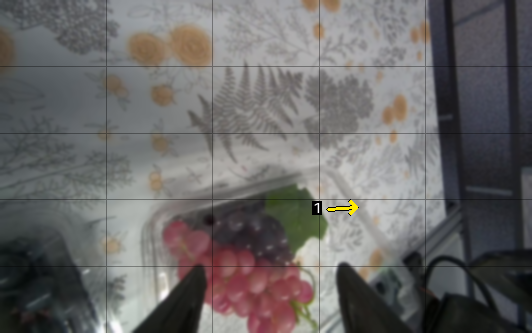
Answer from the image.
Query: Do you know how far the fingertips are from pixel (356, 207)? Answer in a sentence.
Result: Pixel (356, 207) lies roughly 25.9cm from the fingertips.
